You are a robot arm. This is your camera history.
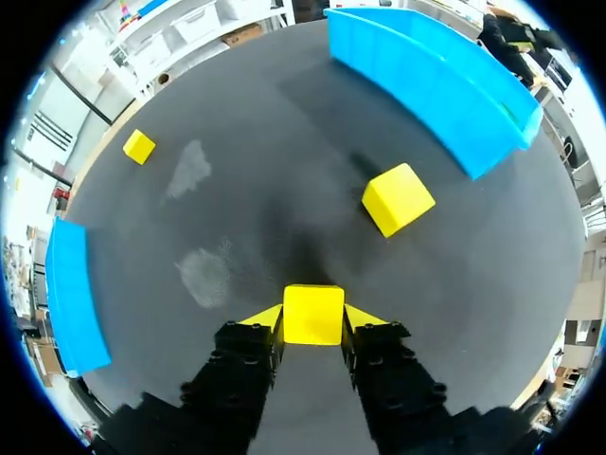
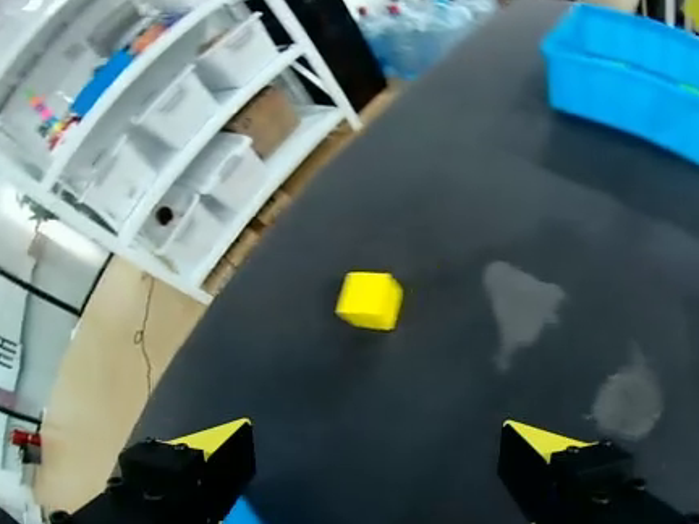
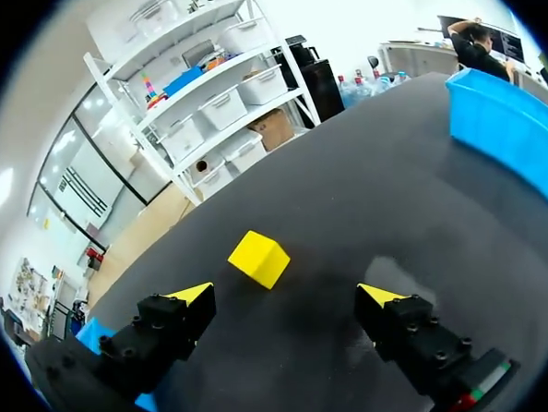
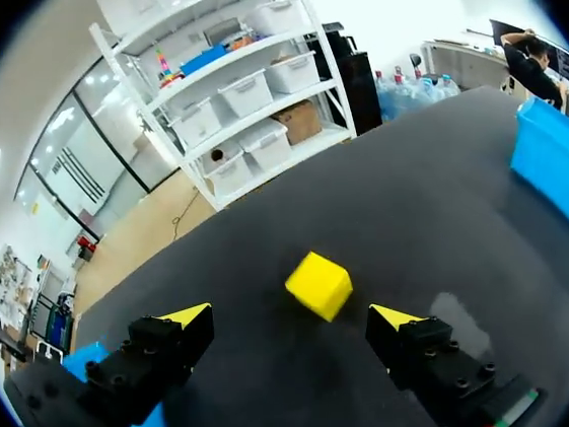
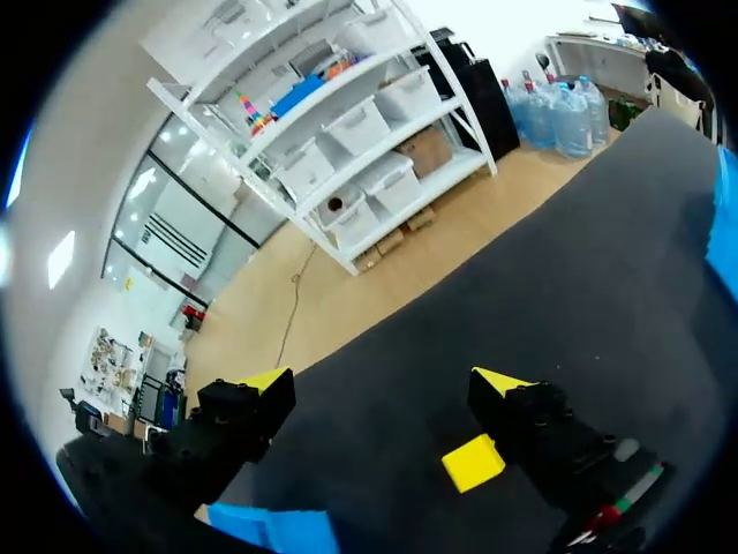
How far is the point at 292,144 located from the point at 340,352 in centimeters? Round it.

154 centimeters

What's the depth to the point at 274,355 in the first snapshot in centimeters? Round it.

8 centimeters

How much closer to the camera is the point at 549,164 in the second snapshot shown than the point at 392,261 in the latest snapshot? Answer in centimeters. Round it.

118 centimeters

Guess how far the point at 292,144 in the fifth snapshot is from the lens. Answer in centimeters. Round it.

132 centimeters

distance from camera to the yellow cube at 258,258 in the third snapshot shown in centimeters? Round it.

13 centimeters

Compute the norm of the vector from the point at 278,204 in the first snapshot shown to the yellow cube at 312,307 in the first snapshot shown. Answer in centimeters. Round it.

8 centimeters

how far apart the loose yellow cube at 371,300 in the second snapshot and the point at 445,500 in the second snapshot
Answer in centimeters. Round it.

14 centimeters

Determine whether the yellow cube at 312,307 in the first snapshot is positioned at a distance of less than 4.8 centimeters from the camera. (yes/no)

no

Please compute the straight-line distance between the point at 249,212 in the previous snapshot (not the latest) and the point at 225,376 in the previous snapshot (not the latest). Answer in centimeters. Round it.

18 centimeters

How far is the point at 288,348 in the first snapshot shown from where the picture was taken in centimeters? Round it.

12 centimeters

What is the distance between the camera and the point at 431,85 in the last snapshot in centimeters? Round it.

91 centimeters

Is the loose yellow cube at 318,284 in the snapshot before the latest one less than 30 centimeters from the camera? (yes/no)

yes

